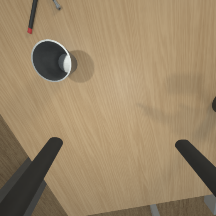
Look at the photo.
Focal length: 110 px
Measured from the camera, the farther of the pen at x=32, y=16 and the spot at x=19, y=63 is the spot at x=19, y=63.
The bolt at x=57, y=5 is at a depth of 261 mm.
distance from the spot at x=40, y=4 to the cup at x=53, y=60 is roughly 134 mm
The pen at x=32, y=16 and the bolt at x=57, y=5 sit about 70 mm from each other.
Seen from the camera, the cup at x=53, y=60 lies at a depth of 288 mm.
